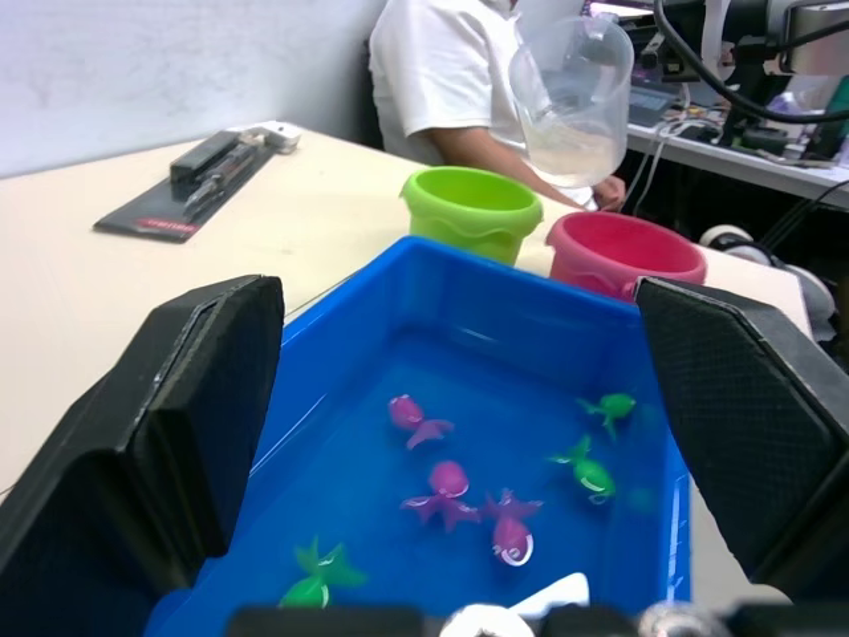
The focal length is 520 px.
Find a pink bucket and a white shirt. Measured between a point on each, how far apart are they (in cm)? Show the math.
Pink bucket: at (634, 252), depth ≈ 42.2 cm
White shirt: at (441, 52), depth ≈ 85.3 cm
Gap in the image plane ≈ 40.7 cm
Depth gap = 85.3 - 42.2 = 43.1 cm
Straight-line distance = sqrt(gap in the image plane^2 + depth gap^2) = sqrt(40.7^2 + 43.1^2) = 59.3 cm
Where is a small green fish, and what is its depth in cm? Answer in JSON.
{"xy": [614, 405], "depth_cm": 31.5}
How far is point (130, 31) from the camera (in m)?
0.617
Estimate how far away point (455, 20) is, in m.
0.850
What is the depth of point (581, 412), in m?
0.323
